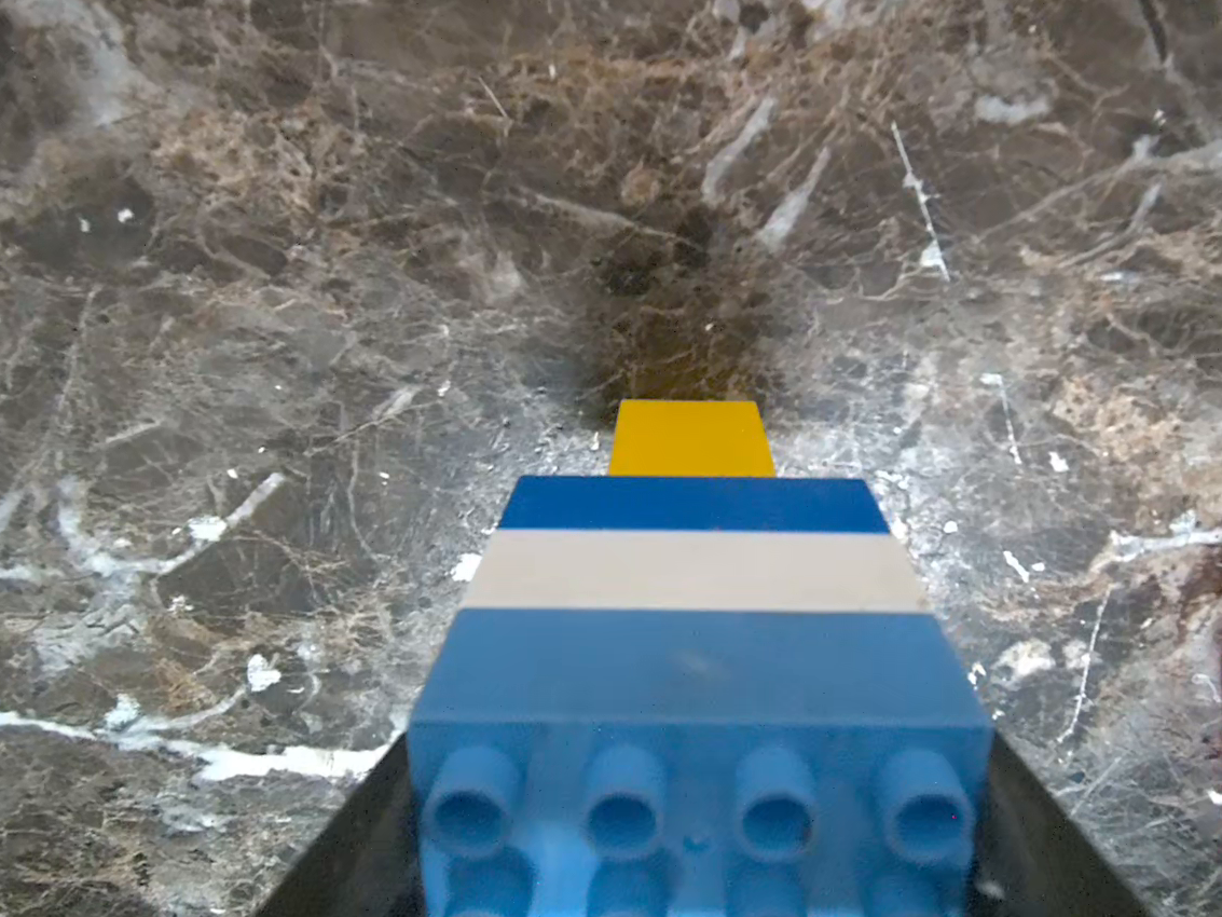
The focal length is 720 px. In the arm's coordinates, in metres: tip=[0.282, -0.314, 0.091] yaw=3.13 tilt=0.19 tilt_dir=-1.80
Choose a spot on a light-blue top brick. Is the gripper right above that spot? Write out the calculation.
Light-blue top brick: at (696, 724)
Spot straight below the gripper: (691, 773)
Gap right in the image ≈ 0.000 m
Gap up in the image ≈ 0.019 m
Image right, in the arm's axes = (cos(yaw), sin(yaw)) = (cos(3.13), sin(3.13)) = (-1.000, 0.012)
Image up, in the arm's axes = (-sin(yaw), cos(yaw)) = (-0.012, -1.000)
Move = gap right * image right + gap up * image up = 0.000 * (-1.000, 0.012) + 0.019 * (-0.012, -1.000) = (0.000, -0.019) m
Goal = tip + move = (0.282, -0.314) + (0.000, -0.019) = (0.282, -0.333) m
Length of the move = sqrt(0.000^2 + (-0.019)^2) = 0.019 m
Lined up (within 0.02 m)? 0.019 < 0.02, so yes
